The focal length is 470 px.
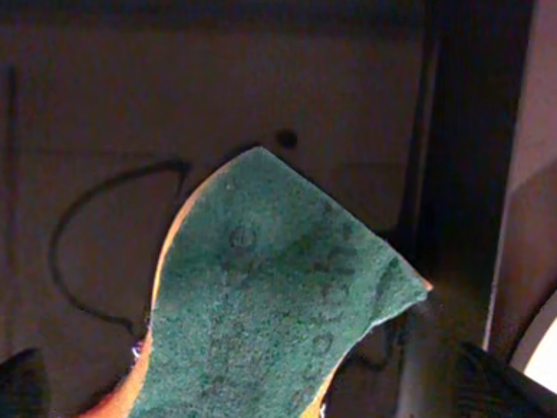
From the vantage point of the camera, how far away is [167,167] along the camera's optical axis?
0.15 meters

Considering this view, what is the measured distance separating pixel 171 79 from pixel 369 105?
0.07 m

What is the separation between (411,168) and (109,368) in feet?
0.40

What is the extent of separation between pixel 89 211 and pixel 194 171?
38 millimetres

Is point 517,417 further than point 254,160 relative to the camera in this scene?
No

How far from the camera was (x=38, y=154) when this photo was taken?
15.0 centimetres

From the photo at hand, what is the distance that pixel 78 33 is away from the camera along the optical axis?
0.15m

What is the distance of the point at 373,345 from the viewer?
0.521 ft

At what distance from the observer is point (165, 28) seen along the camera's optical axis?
0.486ft

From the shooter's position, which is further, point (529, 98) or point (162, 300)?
point (529, 98)

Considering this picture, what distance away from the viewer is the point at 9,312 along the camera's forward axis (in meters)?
0.15

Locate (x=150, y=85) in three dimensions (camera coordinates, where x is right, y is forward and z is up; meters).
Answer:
(-0.042, 0.150, 0.040)

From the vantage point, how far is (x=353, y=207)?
15.5cm

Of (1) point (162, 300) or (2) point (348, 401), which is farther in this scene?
(2) point (348, 401)

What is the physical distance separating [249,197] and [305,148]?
0.106 feet

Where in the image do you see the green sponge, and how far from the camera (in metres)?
[266,306], 0.131 metres

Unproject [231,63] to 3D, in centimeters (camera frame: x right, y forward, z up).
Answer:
(-1.5, 15.0, 4.7)

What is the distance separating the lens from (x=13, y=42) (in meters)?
0.15
